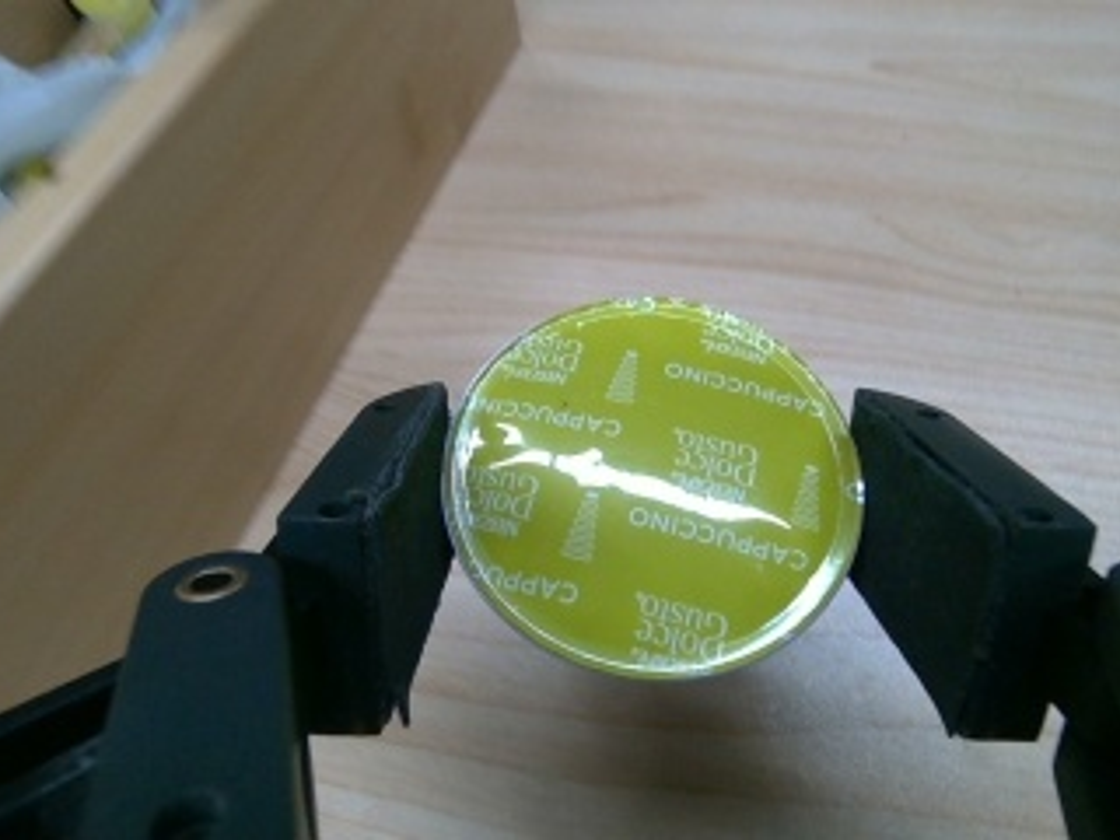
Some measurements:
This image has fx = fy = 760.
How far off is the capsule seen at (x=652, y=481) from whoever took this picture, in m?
around 0.08 m
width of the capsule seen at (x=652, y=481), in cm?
around 5 cm
